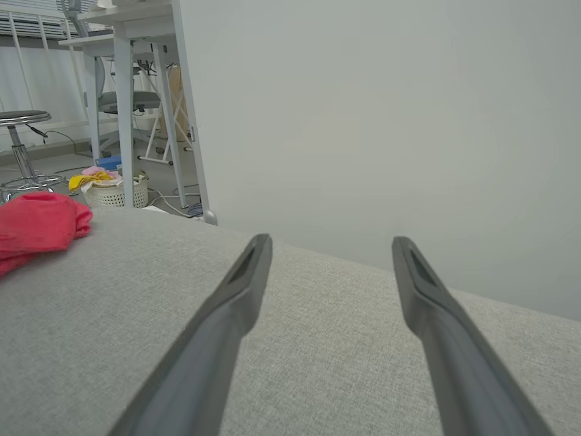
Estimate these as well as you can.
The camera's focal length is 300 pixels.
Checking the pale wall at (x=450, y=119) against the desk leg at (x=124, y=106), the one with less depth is the pale wall.
